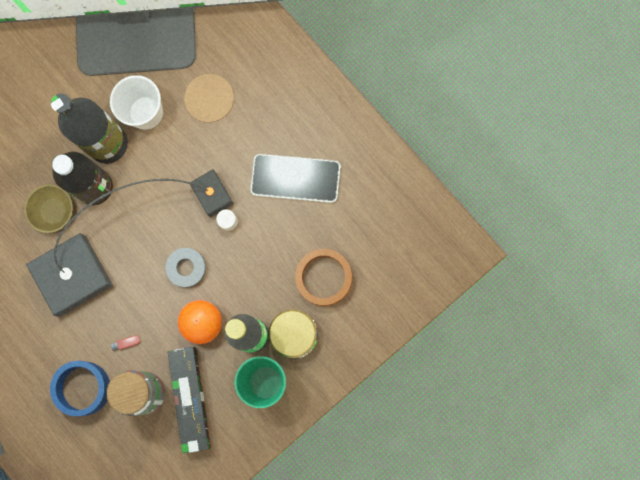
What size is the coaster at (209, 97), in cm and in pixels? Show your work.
Real size ≈ 8.9 cm
Edge pixels: (209, 74), (209, 122)
Apparent size = 122 − 74 = 48 px
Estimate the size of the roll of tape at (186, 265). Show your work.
Real size ≈ 6.9 cm
Edge pixels: (186, 248), (186, 287)
Apparent size = 287 − 248 = 39 px
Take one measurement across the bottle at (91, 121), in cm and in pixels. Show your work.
Real size ≈ 7.1 cm
Edge pixels: (73, 142), (102, 110)
Apparent size = √((102 − 73)² + (142 − 110)²) = 43 px
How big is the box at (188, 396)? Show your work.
Real size ≈ 17.6 cm
Edge pixels: (181, 349), (196, 450)
Apparent size = √((196 − 181)² + (450 − 349)²) = 102 px
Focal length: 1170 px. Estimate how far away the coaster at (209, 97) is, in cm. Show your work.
Depth = focal length × real size ÷ apparent size = 1170 × 8.9 ÷ 48 = 216.9 cm
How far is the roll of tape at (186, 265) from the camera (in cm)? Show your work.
Depth = focal length × real size ÷ apparent size = 1170 × 6.9 ÷ 39 = 207.0 cm
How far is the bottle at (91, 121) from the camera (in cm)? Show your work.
Depth = focal length × real size ÷ apparent size = 1170 × 7.1 ÷ 43 = 193.2 cm
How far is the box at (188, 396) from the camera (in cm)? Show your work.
Depth = focal length × real size ÷ apparent size = 1170 × 17.6 ÷ 102 = 201.9 cm
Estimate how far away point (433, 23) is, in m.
2.984
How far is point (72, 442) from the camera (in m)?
2.060
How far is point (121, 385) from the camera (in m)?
1.930
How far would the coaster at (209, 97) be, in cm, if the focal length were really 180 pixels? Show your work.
Depth = focal length × real size ÷ apparent size = 180 × 8.9 ÷ 48 = 33.4 cm
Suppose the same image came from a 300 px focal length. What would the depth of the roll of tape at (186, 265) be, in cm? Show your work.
Depth = focal length × real size ÷ apparent size = 300 × 6.9 ÷ 39 = 53.1 cm
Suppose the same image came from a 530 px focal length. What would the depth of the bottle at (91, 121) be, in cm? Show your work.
Depth = focal length × real size ÷ apparent size = 530 × 7.1 ÷ 43 = 87.5 cm
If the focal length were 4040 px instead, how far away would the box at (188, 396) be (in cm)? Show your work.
Depth = focal length × real size ÷ apparent size = 4040 × 17.6 ÷ 102 = 697.1 cm
